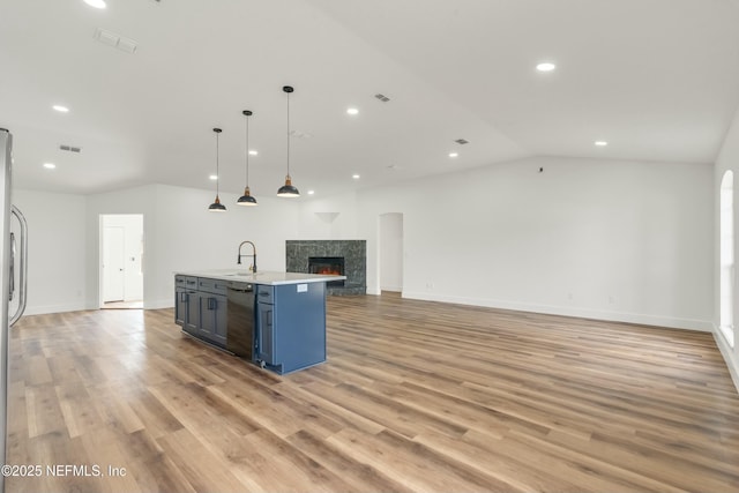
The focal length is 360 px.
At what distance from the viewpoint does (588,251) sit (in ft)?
20.4

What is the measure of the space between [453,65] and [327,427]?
3134 mm

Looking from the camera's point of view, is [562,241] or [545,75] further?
[562,241]

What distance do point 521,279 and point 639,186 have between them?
96.8 inches

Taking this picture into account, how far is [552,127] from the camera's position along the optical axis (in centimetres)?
467

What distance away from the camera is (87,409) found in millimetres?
2791

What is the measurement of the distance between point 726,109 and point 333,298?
299 inches

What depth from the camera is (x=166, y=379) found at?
343 centimetres

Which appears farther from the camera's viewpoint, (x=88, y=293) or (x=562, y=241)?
(x=88, y=293)

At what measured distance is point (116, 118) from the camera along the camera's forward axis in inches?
167

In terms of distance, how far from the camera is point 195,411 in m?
2.72

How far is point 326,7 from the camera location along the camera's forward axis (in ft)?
8.09

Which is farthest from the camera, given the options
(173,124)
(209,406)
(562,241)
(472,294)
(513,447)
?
(472,294)

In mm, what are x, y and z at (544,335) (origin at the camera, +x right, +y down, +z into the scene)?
(2478, 1259, 5047)

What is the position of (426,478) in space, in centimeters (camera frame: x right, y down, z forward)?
(31, 125, 191)

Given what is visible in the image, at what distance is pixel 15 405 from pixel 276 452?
7.75 ft

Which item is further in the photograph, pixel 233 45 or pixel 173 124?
pixel 173 124

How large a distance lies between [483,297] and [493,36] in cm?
570

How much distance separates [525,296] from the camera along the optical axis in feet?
22.7

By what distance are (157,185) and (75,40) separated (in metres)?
5.36

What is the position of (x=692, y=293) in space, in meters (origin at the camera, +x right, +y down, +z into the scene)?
(4.85, 0.71, 5.36)

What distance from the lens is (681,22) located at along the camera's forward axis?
2.19 metres

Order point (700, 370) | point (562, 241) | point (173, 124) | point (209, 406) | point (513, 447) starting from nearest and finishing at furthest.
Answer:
point (513, 447)
point (209, 406)
point (700, 370)
point (173, 124)
point (562, 241)
